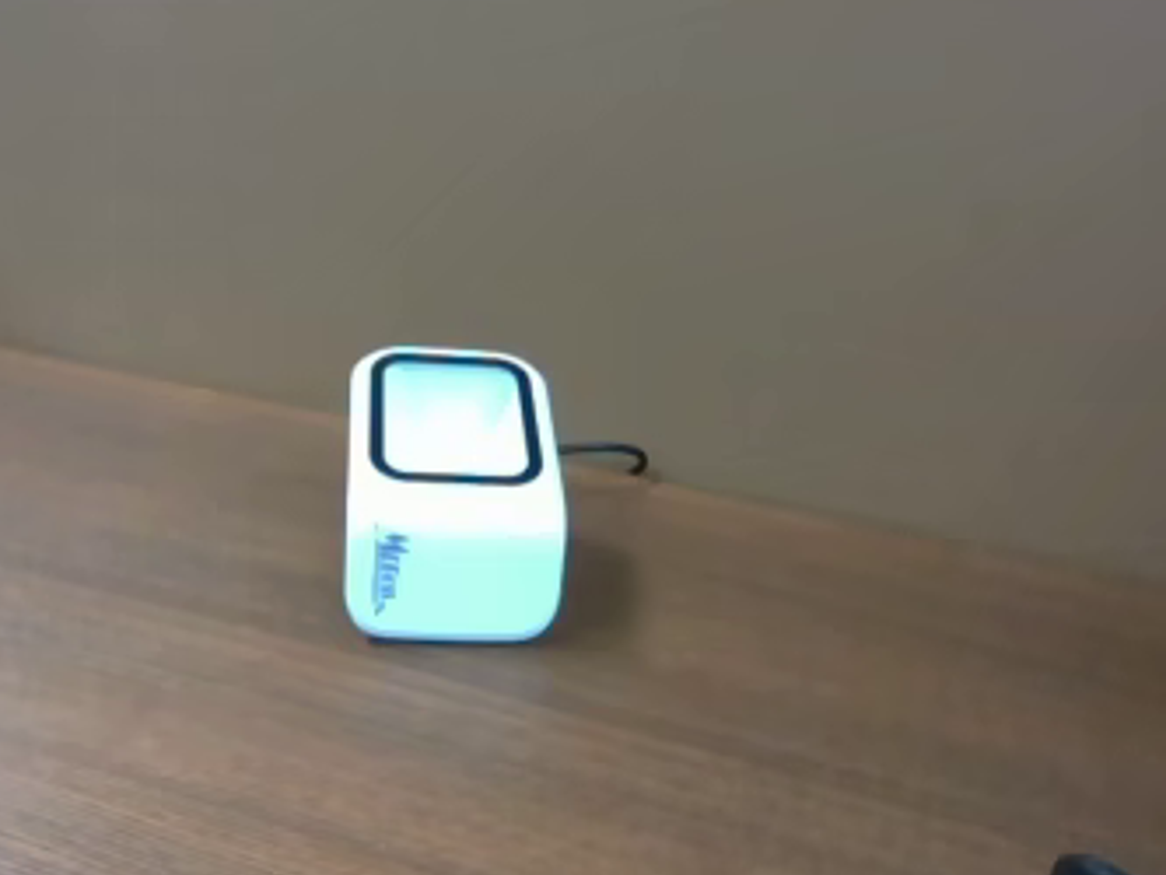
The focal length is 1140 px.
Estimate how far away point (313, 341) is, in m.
0.68
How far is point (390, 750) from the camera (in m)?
0.41
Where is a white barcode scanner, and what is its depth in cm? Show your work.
Location: (453, 568)
Endpoints: (347, 491), (561, 499)
Size in pixels = √((561 - 347)² + (499 - 491)²) = 214 px
Real size ≈ 8.7 cm
Distance from the camera = focal length × real size / size in pixels = 1140 × 8.7 / 214 = 46.3 cm
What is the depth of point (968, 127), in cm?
52.7
